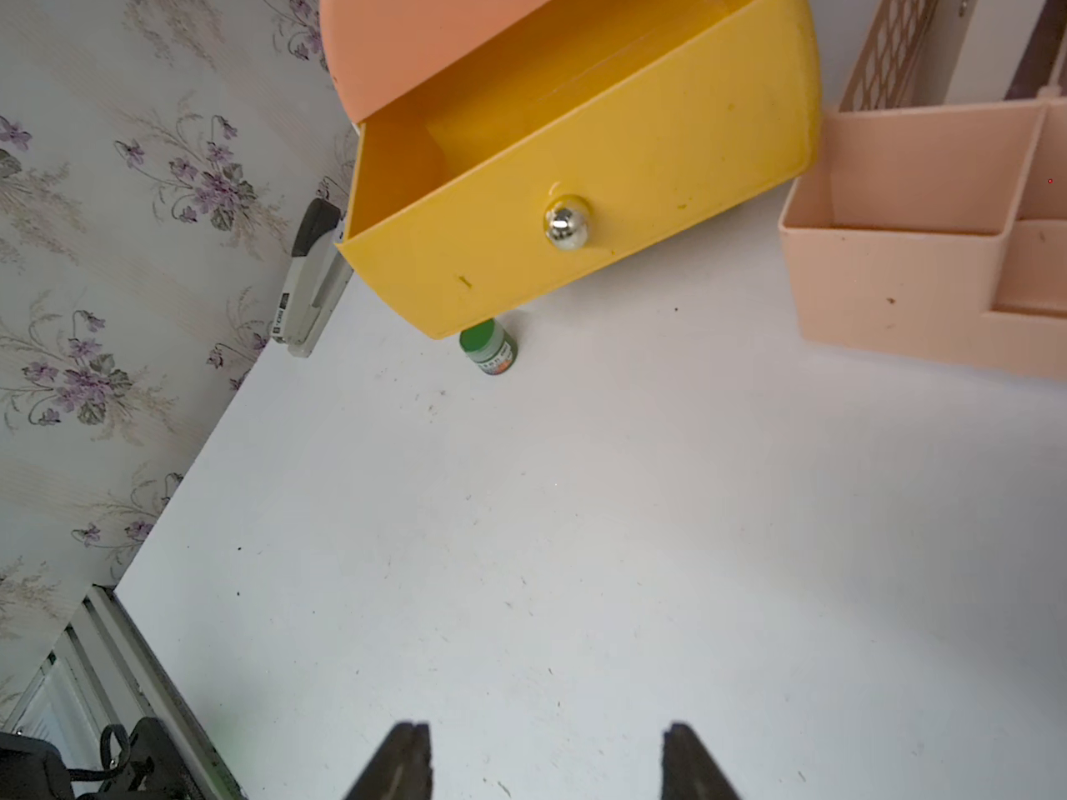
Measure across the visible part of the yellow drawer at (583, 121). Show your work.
Actual span ≈ 22.3 cm
Opposite edges: (345, 234), (810, 14)
Span in the image = sqrt((810 - 345)^2 + (234 - 14)^2) = 514 px
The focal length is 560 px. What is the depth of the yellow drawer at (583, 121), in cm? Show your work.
Distance from the camera = focal length * actual span / span in the image = 560 * 22.3 / 514 = 24.3 cm
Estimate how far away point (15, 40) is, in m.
0.47
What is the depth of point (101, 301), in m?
0.56
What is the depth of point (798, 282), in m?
0.28
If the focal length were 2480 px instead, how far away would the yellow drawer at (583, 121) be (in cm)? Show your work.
Distance from the camera = focal length * actual span / span in the image = 2480 * 22.3 / 514 = 107.6 cm
